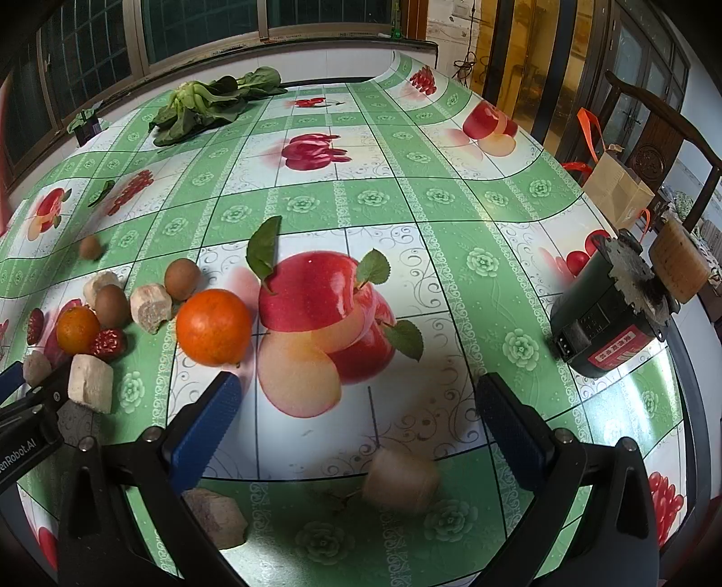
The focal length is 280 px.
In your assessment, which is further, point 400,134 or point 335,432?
point 400,134

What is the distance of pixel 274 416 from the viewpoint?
0.103 m

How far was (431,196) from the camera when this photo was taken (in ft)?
0.625

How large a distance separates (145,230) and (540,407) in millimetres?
285

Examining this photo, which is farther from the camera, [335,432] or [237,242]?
[237,242]

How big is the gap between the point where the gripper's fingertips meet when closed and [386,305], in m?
0.036

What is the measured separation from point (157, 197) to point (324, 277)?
197 mm

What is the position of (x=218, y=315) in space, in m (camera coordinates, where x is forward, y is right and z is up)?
(0.098, -0.054, -0.007)

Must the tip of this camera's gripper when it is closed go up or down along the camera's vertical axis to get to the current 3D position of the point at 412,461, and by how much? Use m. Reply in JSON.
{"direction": "down", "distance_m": 0.027}

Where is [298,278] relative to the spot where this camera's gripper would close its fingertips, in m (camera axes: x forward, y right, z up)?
(0.015, -0.033, 0.047)

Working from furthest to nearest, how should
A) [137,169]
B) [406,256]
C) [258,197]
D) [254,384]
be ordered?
[137,169] → [258,197] → [406,256] → [254,384]

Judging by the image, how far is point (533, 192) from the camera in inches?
7.54

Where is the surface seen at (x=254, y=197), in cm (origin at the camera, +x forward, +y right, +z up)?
(18.8, -7.7, 7.4)

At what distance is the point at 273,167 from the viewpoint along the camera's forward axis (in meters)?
0.215

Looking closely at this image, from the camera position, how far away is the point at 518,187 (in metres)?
0.200

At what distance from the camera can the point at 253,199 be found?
0.186 meters

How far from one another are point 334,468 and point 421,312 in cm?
8.2

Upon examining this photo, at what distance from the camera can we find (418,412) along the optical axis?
0.105 metres

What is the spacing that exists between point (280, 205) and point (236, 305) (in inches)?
4.02

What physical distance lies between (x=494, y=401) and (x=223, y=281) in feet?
0.475

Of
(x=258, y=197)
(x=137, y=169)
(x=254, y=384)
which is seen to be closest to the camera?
(x=254, y=384)

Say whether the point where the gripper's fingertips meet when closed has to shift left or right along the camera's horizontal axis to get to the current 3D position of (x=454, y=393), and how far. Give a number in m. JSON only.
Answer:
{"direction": "right", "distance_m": 0.040}

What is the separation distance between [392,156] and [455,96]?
0.558 ft

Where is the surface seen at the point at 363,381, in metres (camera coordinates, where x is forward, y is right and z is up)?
(0.113, 0.002, -0.035)

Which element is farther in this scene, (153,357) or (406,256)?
(406,256)

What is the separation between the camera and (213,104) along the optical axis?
0.297m

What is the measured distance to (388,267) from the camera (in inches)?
5.88
